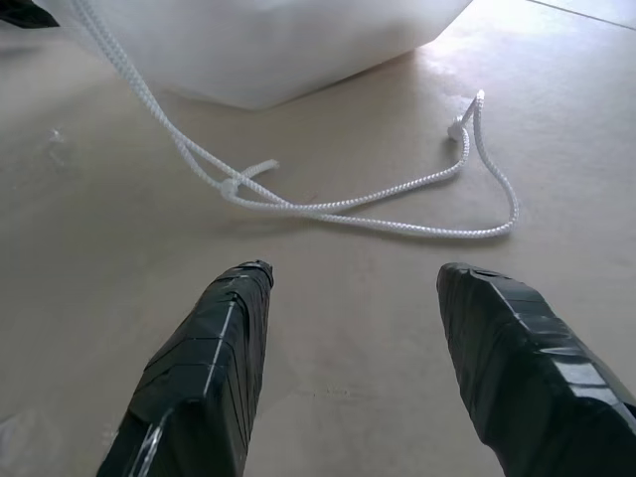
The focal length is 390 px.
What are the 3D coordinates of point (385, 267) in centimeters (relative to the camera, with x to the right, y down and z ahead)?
(2.7, 1.0, 15.0)

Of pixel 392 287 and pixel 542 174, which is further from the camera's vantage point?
pixel 542 174

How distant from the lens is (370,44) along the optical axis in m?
0.215

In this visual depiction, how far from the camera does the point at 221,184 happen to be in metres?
0.182

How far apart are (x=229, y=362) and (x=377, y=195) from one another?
124 mm

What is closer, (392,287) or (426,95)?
(392,287)

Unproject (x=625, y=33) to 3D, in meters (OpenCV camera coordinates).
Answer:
(0.192, -0.130, 0.236)

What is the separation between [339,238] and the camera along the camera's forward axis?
0.161 m

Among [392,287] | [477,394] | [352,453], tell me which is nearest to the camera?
[477,394]

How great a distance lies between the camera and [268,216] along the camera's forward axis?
0.561 ft

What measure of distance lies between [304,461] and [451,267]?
68 mm

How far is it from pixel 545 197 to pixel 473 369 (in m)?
0.117

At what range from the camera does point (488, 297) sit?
0.073 m

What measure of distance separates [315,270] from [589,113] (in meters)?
0.162

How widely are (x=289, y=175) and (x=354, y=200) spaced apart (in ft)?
0.114

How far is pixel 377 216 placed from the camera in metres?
0.167

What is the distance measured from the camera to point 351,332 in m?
0.134

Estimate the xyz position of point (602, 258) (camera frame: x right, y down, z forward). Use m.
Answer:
(0.107, 0.006, 0.143)

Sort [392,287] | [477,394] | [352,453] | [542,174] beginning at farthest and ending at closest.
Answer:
[542,174], [392,287], [352,453], [477,394]

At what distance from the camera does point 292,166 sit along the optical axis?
188mm

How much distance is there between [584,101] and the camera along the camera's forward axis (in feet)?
0.652

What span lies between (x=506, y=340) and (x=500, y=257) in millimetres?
92
